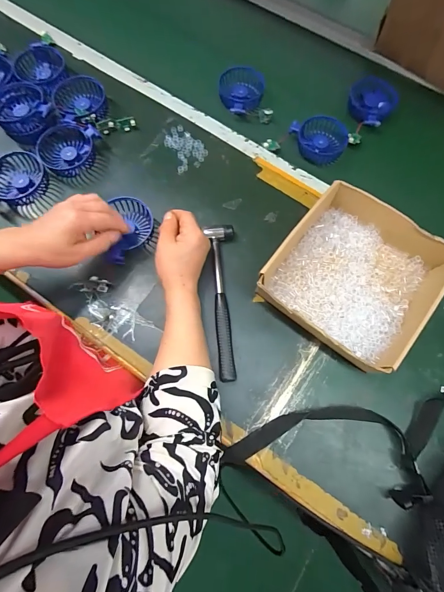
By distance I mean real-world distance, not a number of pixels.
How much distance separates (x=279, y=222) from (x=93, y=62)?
1.546ft

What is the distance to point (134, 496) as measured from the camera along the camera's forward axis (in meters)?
0.25

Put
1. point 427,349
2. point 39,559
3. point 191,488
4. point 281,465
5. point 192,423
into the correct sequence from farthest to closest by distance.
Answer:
point 427,349 > point 281,465 > point 192,423 > point 191,488 > point 39,559

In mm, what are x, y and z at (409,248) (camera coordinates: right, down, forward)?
(285, -72, 467)

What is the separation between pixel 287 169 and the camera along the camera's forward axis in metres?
0.54

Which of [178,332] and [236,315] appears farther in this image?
[236,315]

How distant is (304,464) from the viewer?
401 mm

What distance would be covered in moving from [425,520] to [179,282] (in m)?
0.41

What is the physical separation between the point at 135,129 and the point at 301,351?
1.541 ft

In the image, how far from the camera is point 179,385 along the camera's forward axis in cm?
36.5

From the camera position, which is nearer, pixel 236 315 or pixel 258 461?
pixel 258 461

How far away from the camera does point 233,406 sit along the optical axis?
425 millimetres

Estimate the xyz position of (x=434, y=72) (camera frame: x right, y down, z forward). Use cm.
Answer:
(40.5, -42.6, 58.5)

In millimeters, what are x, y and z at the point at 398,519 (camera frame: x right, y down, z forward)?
(219, 277, 380)

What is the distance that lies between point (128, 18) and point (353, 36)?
0.51m

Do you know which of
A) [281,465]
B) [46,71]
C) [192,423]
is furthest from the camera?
[46,71]

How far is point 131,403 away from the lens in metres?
0.36

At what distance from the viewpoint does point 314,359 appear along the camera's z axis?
445 millimetres

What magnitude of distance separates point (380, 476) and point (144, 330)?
14.76 inches

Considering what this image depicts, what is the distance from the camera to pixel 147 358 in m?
0.43

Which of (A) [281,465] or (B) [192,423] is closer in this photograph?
(B) [192,423]

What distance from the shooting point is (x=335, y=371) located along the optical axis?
440mm

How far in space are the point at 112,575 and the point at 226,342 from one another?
283mm
